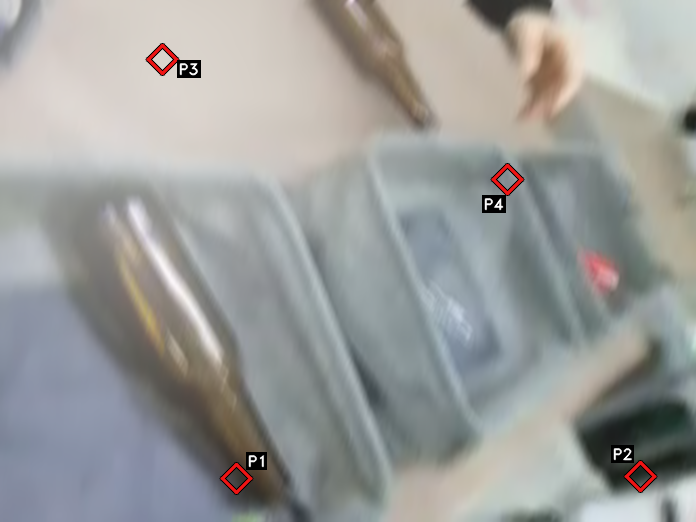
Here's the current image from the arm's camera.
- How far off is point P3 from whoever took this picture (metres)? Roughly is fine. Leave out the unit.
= 0.56
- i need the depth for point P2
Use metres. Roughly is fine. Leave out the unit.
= 2.33
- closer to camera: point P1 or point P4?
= point P1
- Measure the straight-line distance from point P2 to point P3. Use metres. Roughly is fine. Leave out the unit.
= 2.26
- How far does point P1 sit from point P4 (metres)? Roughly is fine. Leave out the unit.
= 0.44
